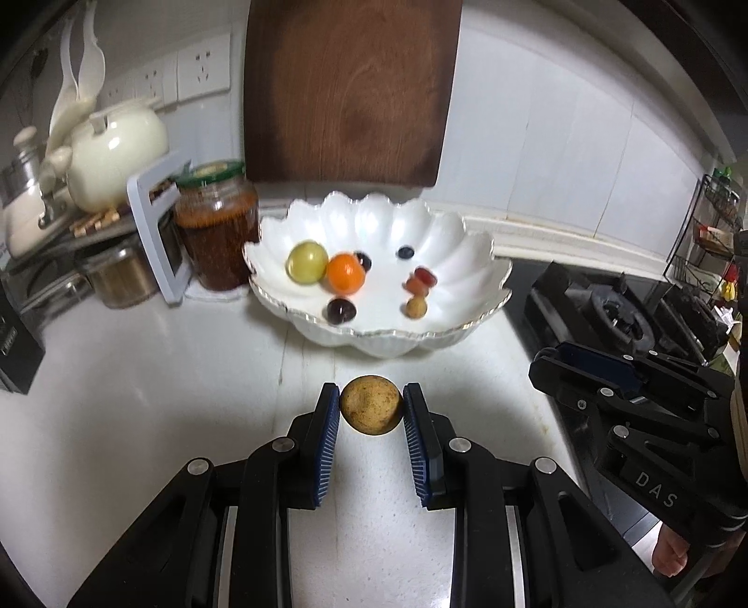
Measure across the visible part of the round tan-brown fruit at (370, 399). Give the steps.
True size ≈ 2.5 cm
Edges: (370, 375), (370, 435)
Size in the image = 435 - 375 = 60 px
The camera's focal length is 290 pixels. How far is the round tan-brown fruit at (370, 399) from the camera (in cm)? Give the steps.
Distance from the camera = focal length · true size / size in the image = 290 · 2.5 / 60 = 12.1 cm
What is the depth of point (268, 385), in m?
0.24
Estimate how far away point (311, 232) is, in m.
0.36
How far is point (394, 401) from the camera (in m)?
0.12
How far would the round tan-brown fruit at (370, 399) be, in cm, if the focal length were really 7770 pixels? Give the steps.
Distance from the camera = focal length · true size / size in the image = 7770 · 2.5 / 60 = 323.8 cm
